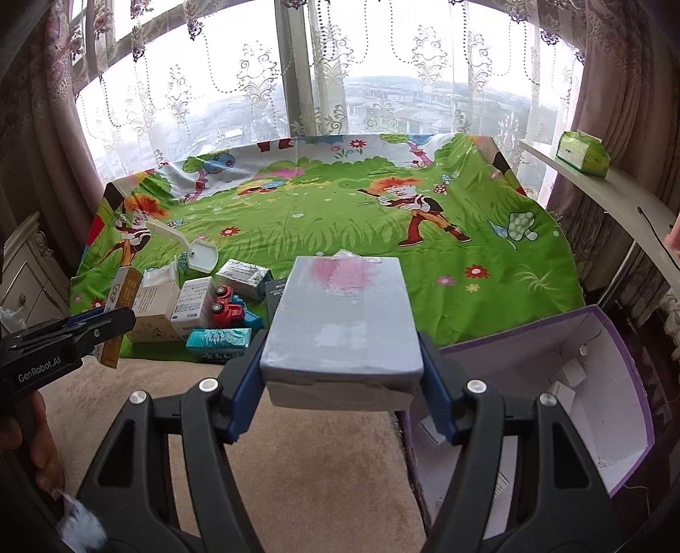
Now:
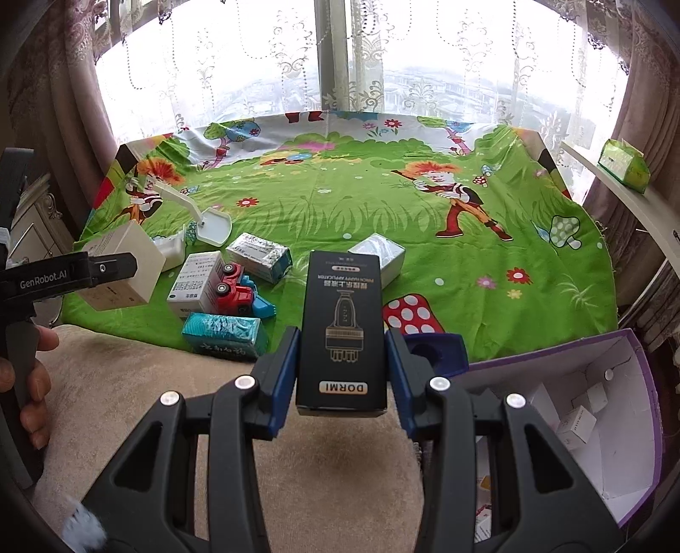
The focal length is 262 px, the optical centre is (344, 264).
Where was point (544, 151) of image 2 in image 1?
[498, 154]
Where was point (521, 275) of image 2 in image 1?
[479, 271]
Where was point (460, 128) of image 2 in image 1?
[422, 141]
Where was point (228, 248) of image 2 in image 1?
[218, 273]
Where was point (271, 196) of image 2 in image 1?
[251, 224]
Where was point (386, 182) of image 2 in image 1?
[352, 201]
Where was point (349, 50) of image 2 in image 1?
[312, 77]
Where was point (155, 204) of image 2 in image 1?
[145, 238]
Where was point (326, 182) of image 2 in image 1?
[298, 207]
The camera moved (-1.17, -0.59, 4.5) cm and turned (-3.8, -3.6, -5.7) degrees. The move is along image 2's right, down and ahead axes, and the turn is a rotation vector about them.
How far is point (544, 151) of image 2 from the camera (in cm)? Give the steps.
In image 1: (498, 154)
Lens distortion: too large to triangulate
Depth ≈ 32.6 cm
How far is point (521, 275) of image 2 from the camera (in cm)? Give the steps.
In image 1: (479, 271)
Lens distortion: too large to triangulate
Depth ≈ 25.6 cm
